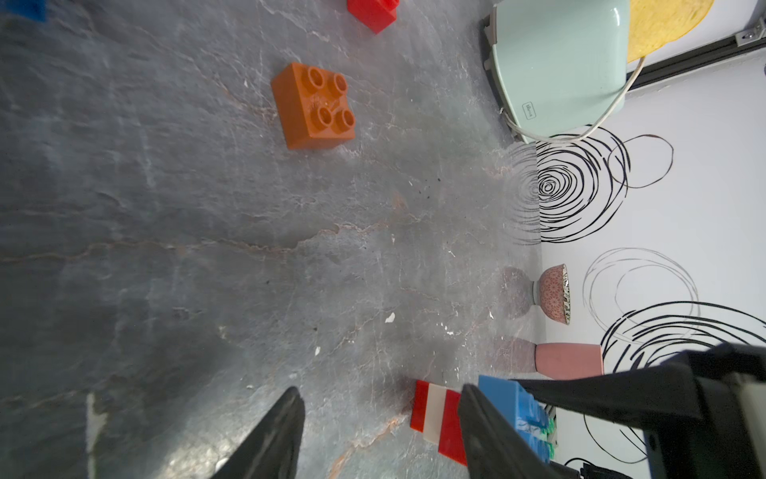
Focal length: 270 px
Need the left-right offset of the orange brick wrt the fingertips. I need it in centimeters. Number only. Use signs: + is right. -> -3
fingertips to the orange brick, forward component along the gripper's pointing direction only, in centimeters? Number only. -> 8
